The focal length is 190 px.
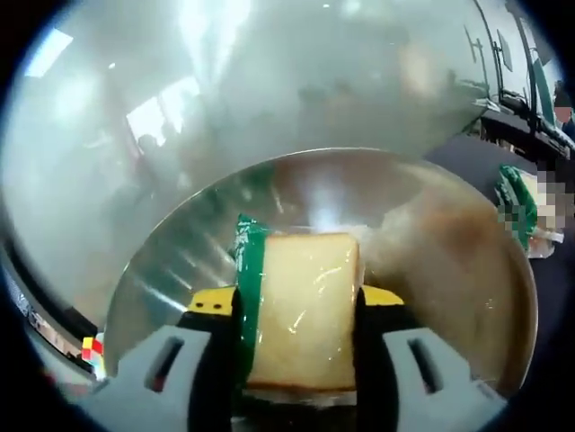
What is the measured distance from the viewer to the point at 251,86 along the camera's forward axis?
0.563ft

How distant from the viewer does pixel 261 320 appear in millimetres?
82

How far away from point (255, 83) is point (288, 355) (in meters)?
0.232

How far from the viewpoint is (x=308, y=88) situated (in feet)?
0.652

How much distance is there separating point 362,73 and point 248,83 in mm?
171

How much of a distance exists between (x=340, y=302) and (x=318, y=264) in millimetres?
24

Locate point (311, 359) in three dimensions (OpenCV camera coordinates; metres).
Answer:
(0.009, 0.071, 0.068)

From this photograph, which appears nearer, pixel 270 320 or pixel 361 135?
pixel 270 320

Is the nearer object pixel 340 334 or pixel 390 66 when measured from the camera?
pixel 340 334

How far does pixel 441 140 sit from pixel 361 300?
565 millimetres

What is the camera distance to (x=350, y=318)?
0.079 metres

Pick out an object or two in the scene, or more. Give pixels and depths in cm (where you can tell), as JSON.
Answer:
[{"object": "bread", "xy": [307, 310], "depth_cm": 8.3}, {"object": "steel bowl", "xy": [449, 261]}]

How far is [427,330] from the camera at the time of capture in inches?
2.03

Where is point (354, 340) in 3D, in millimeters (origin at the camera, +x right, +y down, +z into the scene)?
(30, 64, 72)

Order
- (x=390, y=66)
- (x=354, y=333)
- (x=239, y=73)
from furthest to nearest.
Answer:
(x=390, y=66), (x=239, y=73), (x=354, y=333)

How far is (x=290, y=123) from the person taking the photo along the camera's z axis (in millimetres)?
213

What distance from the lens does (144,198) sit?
0.181 m

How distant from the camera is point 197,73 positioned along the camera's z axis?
5.57 inches
